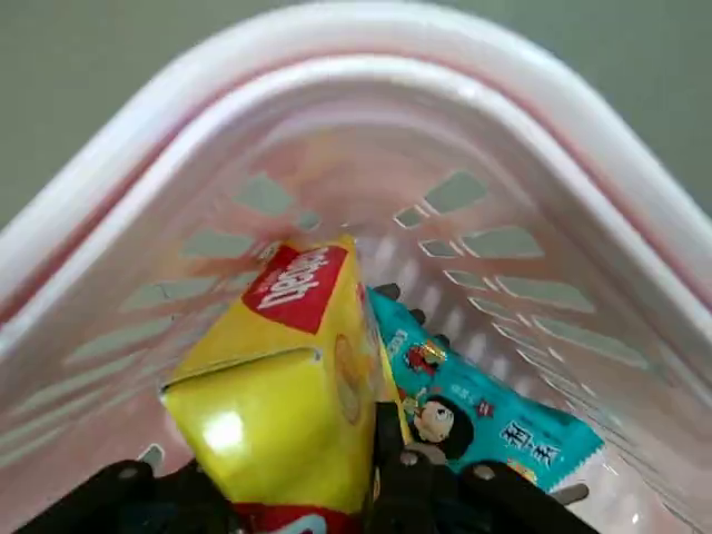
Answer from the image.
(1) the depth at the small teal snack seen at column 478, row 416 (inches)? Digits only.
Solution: 7.3
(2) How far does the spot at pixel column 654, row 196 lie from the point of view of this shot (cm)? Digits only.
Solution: 6.3
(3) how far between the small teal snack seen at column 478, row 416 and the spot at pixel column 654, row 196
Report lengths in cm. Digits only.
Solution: 14.2
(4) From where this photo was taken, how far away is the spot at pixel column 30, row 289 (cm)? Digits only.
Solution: 6.5
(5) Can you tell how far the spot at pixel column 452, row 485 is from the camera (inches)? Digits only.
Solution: 4.2
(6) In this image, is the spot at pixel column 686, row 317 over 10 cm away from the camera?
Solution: Nope
